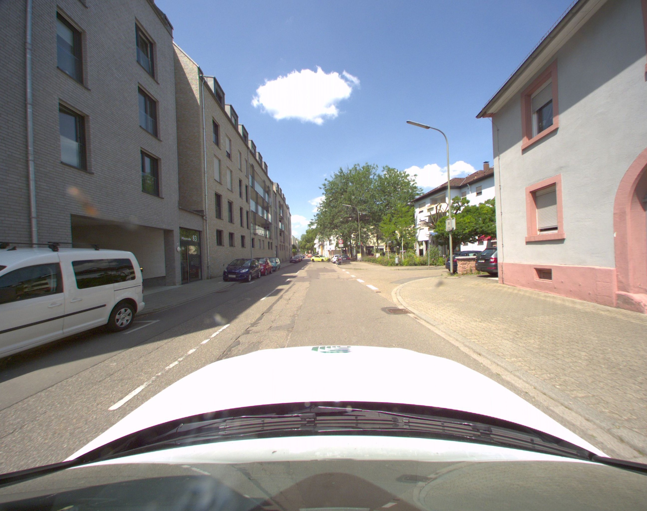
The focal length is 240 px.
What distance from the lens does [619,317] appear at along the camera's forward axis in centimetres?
457

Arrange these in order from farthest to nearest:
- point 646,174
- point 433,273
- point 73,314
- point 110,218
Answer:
1. point 433,273
2. point 110,218
3. point 646,174
4. point 73,314

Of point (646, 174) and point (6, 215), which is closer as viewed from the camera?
point (646, 174)

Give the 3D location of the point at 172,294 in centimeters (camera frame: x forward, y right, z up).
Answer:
(1073, -690, -175)

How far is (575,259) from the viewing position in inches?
246

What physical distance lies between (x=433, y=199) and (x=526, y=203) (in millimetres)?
31275

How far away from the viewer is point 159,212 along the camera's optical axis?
12005 mm

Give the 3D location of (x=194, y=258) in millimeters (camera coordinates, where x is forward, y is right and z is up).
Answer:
(15557, -8571, -250)

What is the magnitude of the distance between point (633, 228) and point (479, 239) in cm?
2330

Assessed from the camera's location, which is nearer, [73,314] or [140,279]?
[73,314]

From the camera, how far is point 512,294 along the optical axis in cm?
718

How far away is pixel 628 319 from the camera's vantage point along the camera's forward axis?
4438 mm

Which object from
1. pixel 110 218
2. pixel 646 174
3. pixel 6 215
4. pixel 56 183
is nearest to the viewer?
pixel 646 174

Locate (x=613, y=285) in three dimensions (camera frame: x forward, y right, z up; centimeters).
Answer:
(532, 627, -69)

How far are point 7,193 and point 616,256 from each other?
47.6ft

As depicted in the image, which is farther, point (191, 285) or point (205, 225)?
point (205, 225)

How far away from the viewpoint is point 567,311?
518 cm

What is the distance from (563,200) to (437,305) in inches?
173

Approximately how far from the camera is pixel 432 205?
3443cm

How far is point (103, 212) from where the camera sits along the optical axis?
8856 mm

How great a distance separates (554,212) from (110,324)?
11.8m

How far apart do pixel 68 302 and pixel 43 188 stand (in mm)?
5167

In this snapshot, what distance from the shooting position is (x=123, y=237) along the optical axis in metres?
13.0
